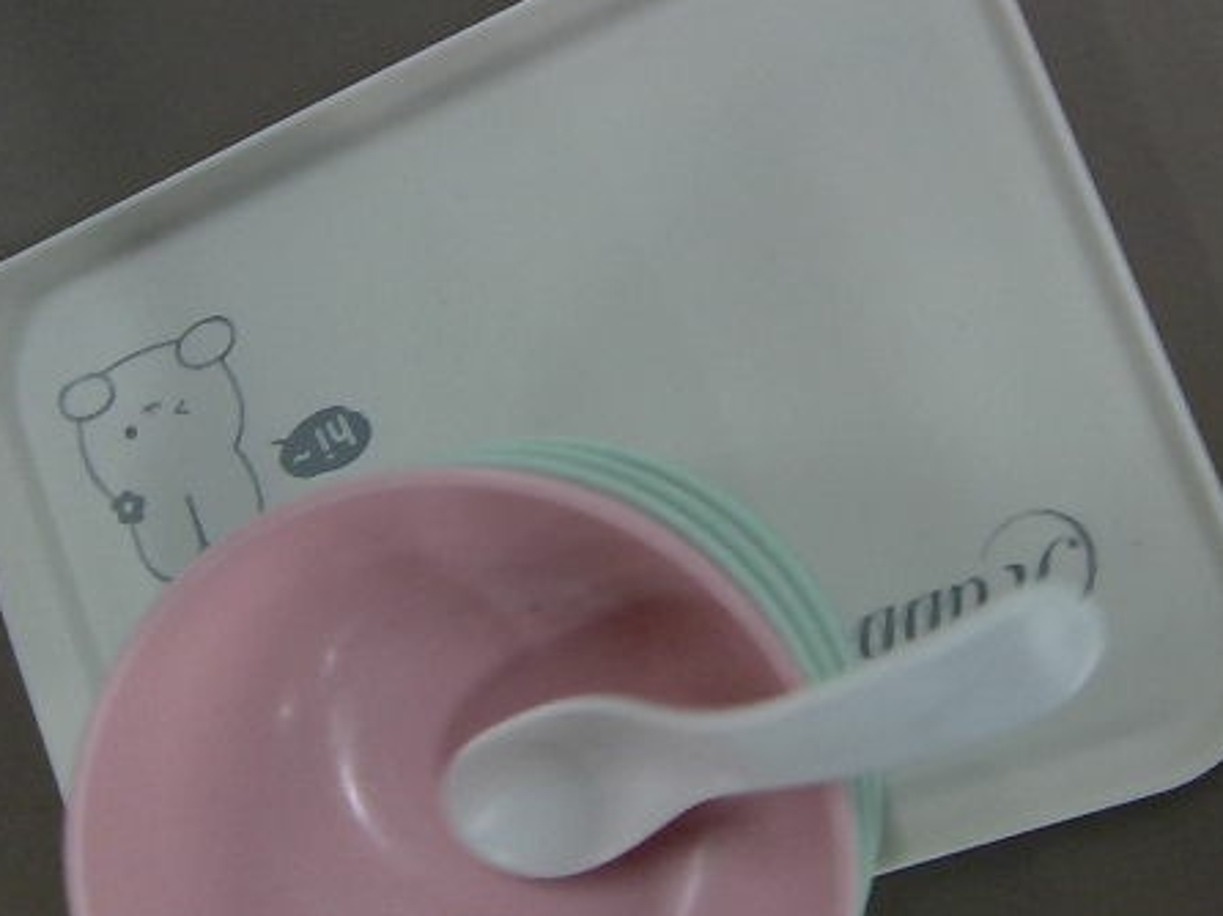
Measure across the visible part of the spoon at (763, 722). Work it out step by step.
Actual size ≈ 13.6 cm
Edges: (452, 824), (1096, 615)
Apparent size = √((1096 - 452)² + (824 - 615)²) = 677 px
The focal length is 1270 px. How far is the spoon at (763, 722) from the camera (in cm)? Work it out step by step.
Depth = focal length × actual size / apparent size = 1270 × 13.6 / 677 = 25.5 cm
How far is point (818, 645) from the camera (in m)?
0.229
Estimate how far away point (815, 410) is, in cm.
29.9
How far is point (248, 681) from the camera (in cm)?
24.2
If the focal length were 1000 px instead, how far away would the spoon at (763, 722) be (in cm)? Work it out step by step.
Depth = focal length × actual size / apparent size = 1000 × 13.6 / 677 = 20.1 cm
